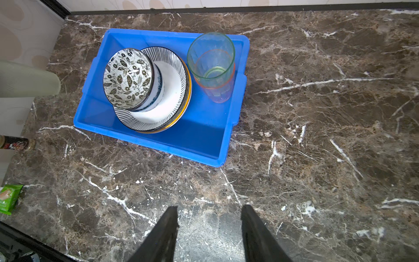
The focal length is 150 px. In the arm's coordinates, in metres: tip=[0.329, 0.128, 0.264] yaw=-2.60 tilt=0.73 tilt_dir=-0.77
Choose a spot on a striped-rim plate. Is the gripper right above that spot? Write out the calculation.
Striped-rim plate: at (172, 97)
Spot straight below the gripper: (233, 179)
Offset right in the picture ≈ -0.138 m
Offset up in the picture ≈ 0.186 m
Picture right, in the arm's axes = (cos(yaw), sin(yaw)) = (cos(-2.60), sin(-2.60)) = (-0.857, -0.516)
Picture up, in the arm's axes = (-sin(yaw), cos(yaw)) = (0.516, -0.857)
Move = offset right × picture right + offset up × picture up = -0.138 × (-0.857, -0.516) + 0.186 × (0.516, -0.857) = (0.214, -0.088) m
Goal = tip + move = (0.329, 0.128) + (0.214, -0.088) = (0.543, 0.040) m
Length of the move = √(0.214² + (-0.088)²) = 0.231 m
Lined up (within 0.02 m)? 0.231 ≥ 0.02, so no
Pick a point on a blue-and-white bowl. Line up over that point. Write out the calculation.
Blue-and-white bowl: at (157, 91)
Spot straight below the gripper: (233, 179)
Offset right in the picture ≈ -0.143 m
Offset up in the picture ≈ 0.174 m
Picture right, in the arm's axes = (cos(yaw), sin(yaw)) = (cos(-2.60), sin(-2.60)) = (-0.857, -0.516)
Picture up, in the arm's axes = (-sin(yaw), cos(yaw)) = (0.516, -0.857)
Move = offset right × picture right + offset up × picture up = -0.143 × (-0.857, -0.516) + 0.174 × (0.516, -0.857) = (0.212, -0.075) m
Goal = tip + move = (0.329, 0.128) + (0.212, -0.075) = (0.541, 0.053) m
Length of the move = √(0.212² + (-0.075)²) = 0.225 m
Lined up before moving (within 0.02 m)? 0.225 ≥ 0.02, so no
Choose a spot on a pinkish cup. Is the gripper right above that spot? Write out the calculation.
Pinkish cup: at (218, 96)
Spot straight below the gripper: (233, 179)
Offset right in the picture ≈ -0.019 m
Offset up in the picture ≈ 0.166 m
Picture right, in the arm's axes = (cos(yaw), sin(yaw)) = (cos(-2.60), sin(-2.60)) = (-0.857, -0.516)
Picture up, in the arm's axes = (-sin(yaw), cos(yaw)) = (0.516, -0.857)
Move = offset right × picture right + offset up × picture up = -0.019 × (-0.857, -0.516) + 0.166 × (0.516, -0.857) = (0.102, -0.132) m
Goal = tip + move = (0.329, 0.128) + (0.102, -0.132) = (0.431, -0.004) m
Length of the move = √(0.102² + (-0.132)²) = 0.167 m
Lined up (within 0.02 m)? 0.167 ≥ 0.02, so no
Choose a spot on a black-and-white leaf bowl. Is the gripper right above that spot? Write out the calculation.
Black-and-white leaf bowl: at (128, 78)
Spot straight below the gripper: (233, 179)
Offset right in the picture ≈ -0.227 m
Offset up in the picture ≈ 0.218 m
Picture right, in the arm's axes = (cos(yaw), sin(yaw)) = (cos(-2.60), sin(-2.60)) = (-0.857, -0.516)
Picture up, in the arm's axes = (-sin(yaw), cos(yaw)) = (0.516, -0.857)
Move = offset right × picture right + offset up × picture up = -0.227 × (-0.857, -0.516) + 0.218 × (0.516, -0.857) = (0.307, -0.070) m
Goal = tip + move = (0.329, 0.128) + (0.307, -0.070) = (0.636, 0.058) m
Length of the move = √(0.307² + (-0.070)²) = 0.315 m
Lined up (within 0.02 m)? 0.315 ≥ 0.02, so no
